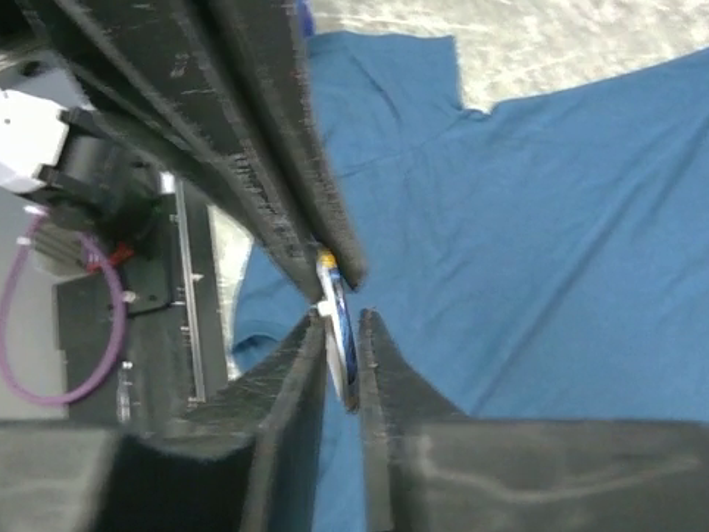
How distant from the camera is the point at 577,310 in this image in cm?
49.1

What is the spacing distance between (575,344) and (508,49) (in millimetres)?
304

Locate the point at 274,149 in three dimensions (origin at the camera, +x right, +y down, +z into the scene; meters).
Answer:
(-0.017, -0.025, 0.125)

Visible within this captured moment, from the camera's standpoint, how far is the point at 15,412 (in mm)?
531

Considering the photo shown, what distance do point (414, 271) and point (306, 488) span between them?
0.417 meters

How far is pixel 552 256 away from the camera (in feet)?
1.659

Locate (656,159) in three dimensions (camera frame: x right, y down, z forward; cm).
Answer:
(27.7, -9.8, 52.0)

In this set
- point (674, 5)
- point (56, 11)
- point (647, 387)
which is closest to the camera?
point (56, 11)

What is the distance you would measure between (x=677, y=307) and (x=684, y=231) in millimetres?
70

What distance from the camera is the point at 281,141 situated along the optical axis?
0.122m

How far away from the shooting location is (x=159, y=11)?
0.332ft

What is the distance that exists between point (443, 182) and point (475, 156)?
0.136ft

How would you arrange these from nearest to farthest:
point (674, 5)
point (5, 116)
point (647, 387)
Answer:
point (5, 116) → point (647, 387) → point (674, 5)

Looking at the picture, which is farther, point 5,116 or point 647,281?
point 647,281

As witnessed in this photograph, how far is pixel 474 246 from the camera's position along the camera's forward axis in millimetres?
518

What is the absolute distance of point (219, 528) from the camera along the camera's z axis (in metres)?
0.055

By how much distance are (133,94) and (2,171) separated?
34.2 centimetres

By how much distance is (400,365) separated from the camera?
0.105 m

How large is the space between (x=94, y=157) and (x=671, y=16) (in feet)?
1.836

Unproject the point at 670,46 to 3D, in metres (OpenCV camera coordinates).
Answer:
(0.312, -0.217, 0.557)

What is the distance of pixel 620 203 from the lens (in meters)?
0.512

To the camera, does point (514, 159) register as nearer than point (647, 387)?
No

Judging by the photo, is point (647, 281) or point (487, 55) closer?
point (647, 281)
